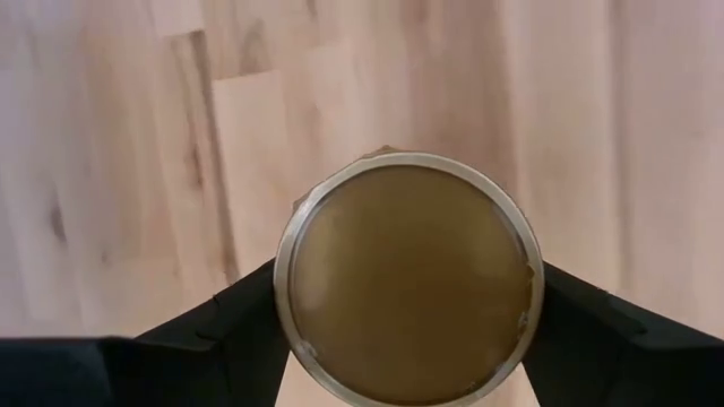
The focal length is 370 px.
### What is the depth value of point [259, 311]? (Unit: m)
0.075 m

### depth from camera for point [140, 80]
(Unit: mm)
233 mm

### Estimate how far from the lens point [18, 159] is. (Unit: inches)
10.2 in

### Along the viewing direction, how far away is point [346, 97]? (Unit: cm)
21.0 cm

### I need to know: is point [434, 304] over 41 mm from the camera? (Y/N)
Y

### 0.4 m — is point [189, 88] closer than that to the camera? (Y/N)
Y

